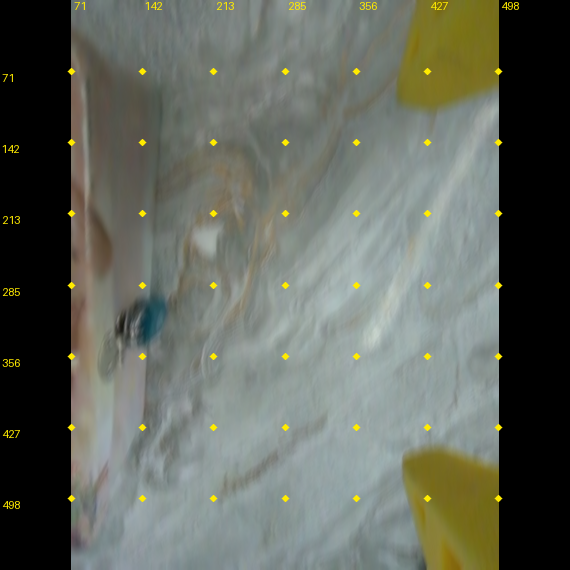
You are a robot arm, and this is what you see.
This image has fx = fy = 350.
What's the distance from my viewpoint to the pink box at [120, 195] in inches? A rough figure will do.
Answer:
6 inches
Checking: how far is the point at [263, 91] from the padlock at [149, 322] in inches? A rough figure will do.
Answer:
5 inches
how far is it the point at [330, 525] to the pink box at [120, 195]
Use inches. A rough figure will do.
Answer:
13 inches
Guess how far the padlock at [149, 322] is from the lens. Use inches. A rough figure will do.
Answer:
7 inches
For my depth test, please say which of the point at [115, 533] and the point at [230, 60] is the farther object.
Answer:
the point at [115, 533]
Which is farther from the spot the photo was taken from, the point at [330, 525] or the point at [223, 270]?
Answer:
the point at [330, 525]
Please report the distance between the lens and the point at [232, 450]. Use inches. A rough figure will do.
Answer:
11 inches
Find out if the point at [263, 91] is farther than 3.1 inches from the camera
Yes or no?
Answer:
yes
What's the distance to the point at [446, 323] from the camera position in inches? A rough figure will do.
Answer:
10 inches
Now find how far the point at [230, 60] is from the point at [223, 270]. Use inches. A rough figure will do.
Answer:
5 inches
